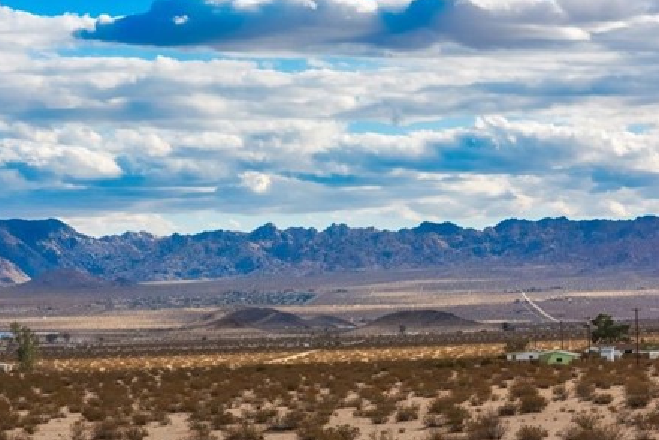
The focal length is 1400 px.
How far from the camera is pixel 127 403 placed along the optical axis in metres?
46.8

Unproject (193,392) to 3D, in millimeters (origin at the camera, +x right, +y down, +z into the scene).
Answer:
(-5093, 6468, 52306)

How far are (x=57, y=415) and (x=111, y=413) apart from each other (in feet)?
7.79

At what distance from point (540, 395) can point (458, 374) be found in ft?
54.8

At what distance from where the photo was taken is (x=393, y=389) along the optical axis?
171ft

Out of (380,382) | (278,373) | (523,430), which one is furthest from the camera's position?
(278,373)

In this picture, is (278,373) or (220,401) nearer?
(220,401)

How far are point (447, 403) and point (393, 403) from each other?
2500mm

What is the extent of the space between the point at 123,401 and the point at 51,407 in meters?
2.76

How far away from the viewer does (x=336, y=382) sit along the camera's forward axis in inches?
2236

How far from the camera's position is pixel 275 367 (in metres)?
73.6

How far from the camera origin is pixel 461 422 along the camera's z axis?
35295mm

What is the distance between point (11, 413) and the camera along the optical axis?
142 feet

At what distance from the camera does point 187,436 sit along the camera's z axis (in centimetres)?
3541

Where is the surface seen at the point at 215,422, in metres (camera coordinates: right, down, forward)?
(-3.10, 5.53, 38.18)

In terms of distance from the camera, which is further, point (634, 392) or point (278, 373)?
point (278, 373)

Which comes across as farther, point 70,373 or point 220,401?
point 70,373

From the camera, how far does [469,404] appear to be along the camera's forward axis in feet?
141

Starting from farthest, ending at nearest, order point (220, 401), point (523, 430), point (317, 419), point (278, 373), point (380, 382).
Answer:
point (278, 373), point (380, 382), point (220, 401), point (317, 419), point (523, 430)

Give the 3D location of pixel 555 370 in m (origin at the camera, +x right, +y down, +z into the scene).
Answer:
(9.80, 6.53, 61.22)

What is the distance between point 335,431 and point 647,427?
7360 mm

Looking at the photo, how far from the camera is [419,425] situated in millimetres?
37047

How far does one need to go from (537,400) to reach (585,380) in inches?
418
